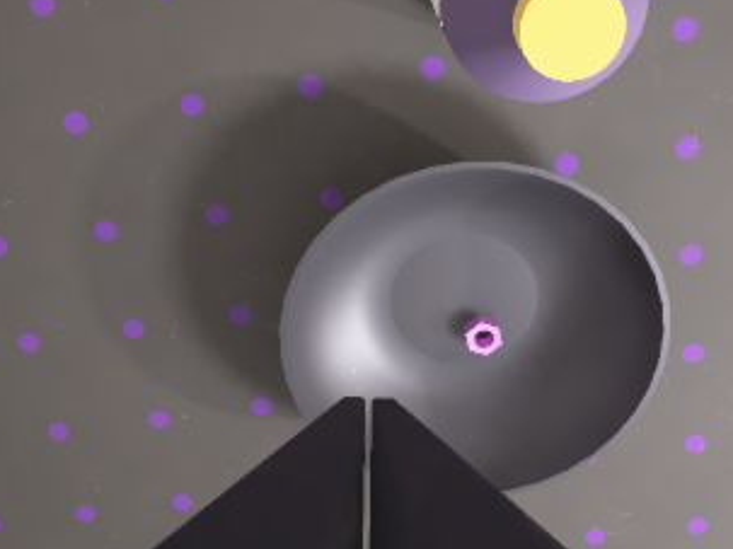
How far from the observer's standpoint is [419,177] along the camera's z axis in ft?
1.24

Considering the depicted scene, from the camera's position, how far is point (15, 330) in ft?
1.51

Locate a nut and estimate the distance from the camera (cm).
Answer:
(480, 325), 44.4 cm

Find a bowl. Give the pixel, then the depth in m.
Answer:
[506, 269], 0.440 m

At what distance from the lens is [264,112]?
16.04 inches

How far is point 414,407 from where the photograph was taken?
465 millimetres

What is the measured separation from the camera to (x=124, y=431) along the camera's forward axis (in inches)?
19.23
